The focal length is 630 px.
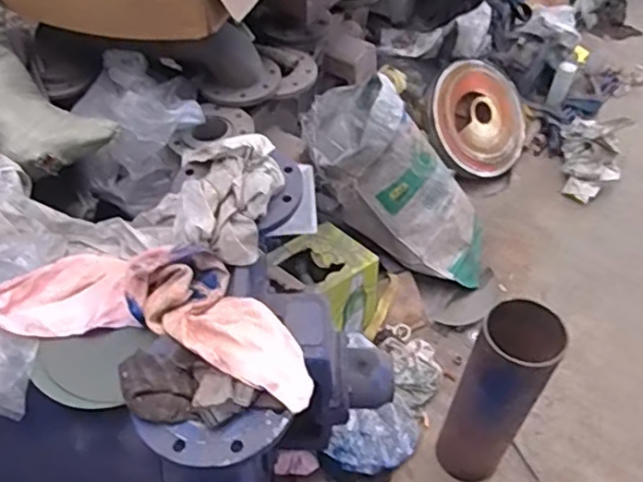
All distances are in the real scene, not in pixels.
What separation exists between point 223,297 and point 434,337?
2.976ft

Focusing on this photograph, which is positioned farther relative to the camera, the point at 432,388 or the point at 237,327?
the point at 432,388

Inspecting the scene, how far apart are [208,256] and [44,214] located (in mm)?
366

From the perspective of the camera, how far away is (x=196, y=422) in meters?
0.841

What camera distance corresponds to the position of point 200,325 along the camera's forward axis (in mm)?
948

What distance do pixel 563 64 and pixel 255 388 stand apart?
2076mm

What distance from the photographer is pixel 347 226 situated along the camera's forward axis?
1.763 metres

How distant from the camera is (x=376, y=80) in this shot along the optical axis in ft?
5.247

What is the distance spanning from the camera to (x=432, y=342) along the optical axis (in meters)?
1.771

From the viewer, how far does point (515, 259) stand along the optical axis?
6.564 ft

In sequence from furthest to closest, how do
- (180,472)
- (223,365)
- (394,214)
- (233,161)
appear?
(394,214) > (233,161) > (180,472) > (223,365)

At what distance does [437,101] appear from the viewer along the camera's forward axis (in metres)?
2.117

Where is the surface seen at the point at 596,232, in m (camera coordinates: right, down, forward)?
(0.876, -0.023, 2.094)

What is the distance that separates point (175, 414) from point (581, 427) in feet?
3.875

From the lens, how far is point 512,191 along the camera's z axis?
7.293 feet

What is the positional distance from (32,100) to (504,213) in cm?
149.5

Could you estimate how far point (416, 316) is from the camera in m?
1.819

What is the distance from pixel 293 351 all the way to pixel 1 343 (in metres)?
0.487

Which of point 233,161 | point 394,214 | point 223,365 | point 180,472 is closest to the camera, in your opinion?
point 223,365

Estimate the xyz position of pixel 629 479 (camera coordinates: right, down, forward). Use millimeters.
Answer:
(730, 575, 1534)

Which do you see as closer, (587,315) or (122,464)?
(122,464)

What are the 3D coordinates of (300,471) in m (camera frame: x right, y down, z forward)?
(-0.054, 0.561, 1.494)

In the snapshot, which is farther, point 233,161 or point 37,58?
point 37,58
